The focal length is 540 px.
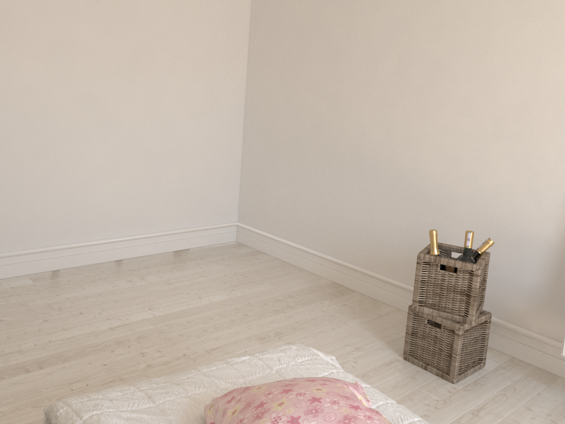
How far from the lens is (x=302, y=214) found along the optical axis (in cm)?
379

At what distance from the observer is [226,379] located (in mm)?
1355

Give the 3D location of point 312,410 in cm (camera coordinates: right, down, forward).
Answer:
(5, 34, 97)

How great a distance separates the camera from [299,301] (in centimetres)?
323

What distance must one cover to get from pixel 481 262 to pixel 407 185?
822mm

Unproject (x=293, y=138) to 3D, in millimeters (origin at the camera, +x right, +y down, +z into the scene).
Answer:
(76, -519, 3788)

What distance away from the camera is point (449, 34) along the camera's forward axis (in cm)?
281

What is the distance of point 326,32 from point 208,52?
2.99 feet

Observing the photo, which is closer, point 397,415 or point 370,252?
point 397,415

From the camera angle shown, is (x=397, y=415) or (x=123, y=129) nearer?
(x=397, y=415)

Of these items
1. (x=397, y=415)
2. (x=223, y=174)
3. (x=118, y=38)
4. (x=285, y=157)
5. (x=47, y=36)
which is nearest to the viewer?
(x=397, y=415)

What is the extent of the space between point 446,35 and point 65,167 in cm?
239

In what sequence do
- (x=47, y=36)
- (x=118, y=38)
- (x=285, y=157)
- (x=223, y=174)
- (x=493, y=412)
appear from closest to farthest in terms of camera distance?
(x=493, y=412) < (x=47, y=36) < (x=118, y=38) < (x=285, y=157) < (x=223, y=174)

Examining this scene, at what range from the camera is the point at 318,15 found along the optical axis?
11.5ft

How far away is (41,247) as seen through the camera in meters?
3.36

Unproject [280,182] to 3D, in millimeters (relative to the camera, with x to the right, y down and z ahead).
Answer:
(-11, -215, 3928)

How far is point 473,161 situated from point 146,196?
7.16ft

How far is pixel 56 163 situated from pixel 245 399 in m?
2.68

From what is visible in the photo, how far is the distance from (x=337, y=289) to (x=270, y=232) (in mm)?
811

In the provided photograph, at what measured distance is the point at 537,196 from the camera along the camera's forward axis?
2567 mm

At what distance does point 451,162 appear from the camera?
9.47 feet

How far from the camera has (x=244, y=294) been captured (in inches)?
129

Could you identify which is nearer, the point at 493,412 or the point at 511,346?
the point at 493,412
